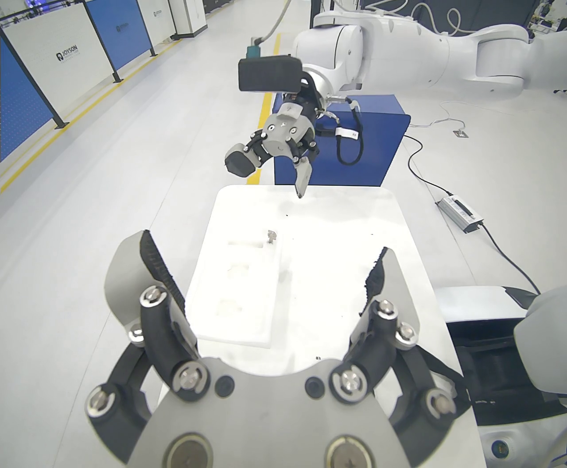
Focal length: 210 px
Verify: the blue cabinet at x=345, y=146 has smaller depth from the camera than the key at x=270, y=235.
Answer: no
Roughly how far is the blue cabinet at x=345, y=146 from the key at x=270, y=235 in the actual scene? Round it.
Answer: 40cm
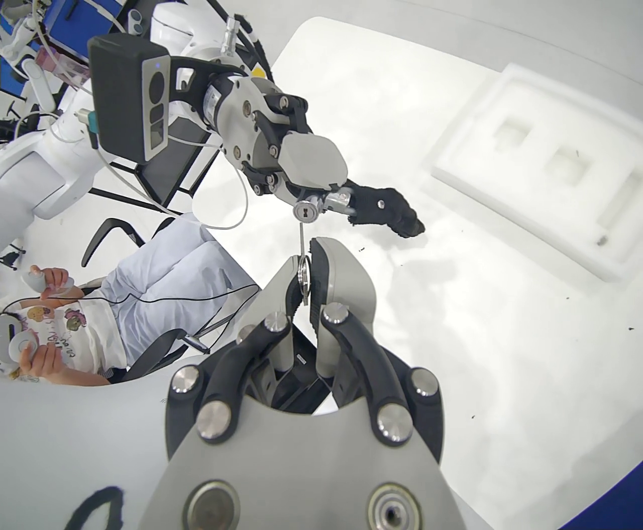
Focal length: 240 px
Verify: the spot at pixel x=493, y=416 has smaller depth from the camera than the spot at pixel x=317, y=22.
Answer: yes
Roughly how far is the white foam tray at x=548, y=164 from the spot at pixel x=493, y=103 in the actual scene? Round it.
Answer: 13cm
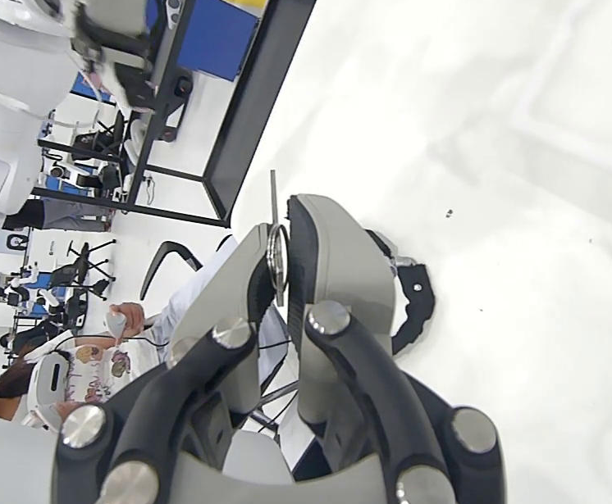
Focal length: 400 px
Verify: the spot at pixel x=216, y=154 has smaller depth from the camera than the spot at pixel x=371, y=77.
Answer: no
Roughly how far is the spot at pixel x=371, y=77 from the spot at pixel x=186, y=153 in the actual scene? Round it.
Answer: 309cm
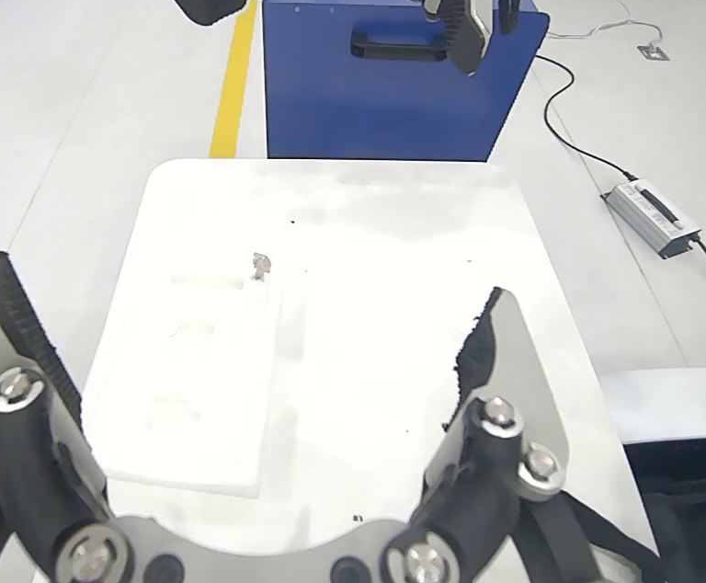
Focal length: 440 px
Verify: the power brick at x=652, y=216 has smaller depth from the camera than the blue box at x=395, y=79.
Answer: no
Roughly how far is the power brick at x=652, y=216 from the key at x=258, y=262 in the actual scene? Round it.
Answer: 146cm
